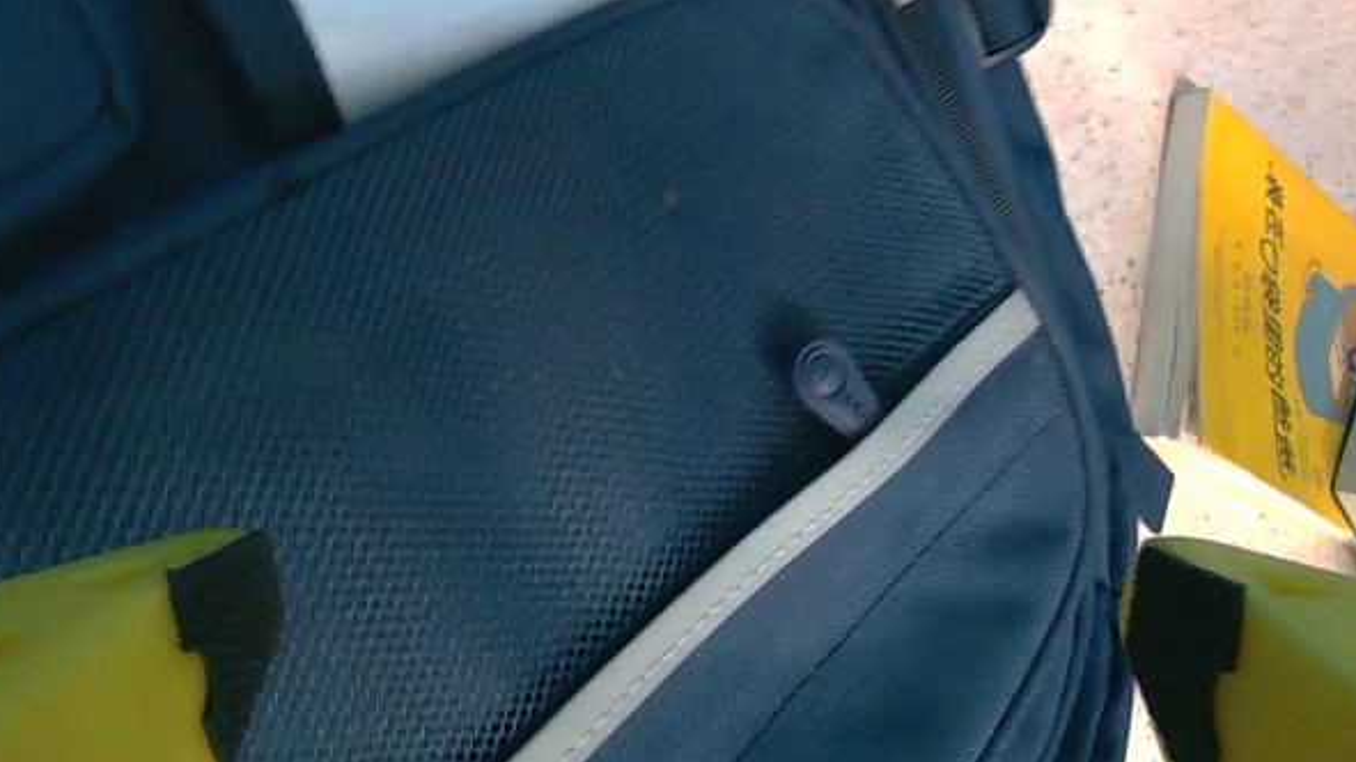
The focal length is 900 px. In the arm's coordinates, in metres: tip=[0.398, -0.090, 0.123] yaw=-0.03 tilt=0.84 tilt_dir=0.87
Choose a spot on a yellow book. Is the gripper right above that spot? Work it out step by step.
Yellow book: at (1281, 368)
Going straight down, the gripper lands at: (491, 516)
Gap right in the image ~ 0.342 m
Gap up in the image ~ 0.028 m
Image right, in the arm's axes = (cos(yaw), sin(yaw)) = (cos(-0.03), sin(-0.03)) = (1.000, -0.030)
Image up, in the arm's axes = (-sin(yaw), cos(yaw)) = (0.030, 1.000)
Move = gap right * image right + gap up * image up = 0.342 * (1.000, -0.030) + 0.028 * (0.030, 1.000) = (0.343, 0.018) m
New position = tip + move = (0.398, -0.090) + (0.343, 0.018) = (0.741, -0.072) m
Length of the move = sqrt(0.343**2 + 0.018**2) = 0.343 m
Lined up (within 0.02 m)? 0.343 >= 0.02, so no
